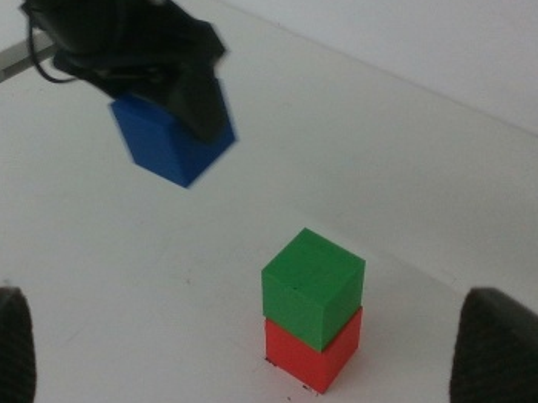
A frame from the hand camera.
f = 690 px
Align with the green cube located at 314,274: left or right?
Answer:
right
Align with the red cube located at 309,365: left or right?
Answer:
right
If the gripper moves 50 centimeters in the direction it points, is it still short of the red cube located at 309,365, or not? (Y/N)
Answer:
N
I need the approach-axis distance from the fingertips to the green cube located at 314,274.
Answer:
about 30.2 centimeters
